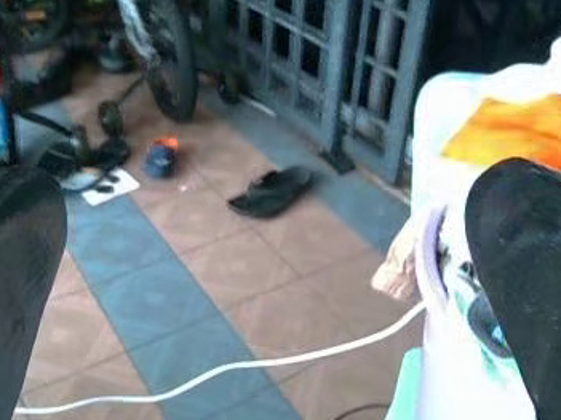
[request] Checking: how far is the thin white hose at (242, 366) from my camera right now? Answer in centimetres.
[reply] I'd say 108.2 cm.
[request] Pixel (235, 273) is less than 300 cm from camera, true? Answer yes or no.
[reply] Yes
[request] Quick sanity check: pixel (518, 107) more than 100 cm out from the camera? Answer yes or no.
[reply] No
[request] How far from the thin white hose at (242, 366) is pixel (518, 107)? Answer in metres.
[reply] Roughly 0.752 m.
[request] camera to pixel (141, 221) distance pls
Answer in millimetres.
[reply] It's about 1334 mm away.
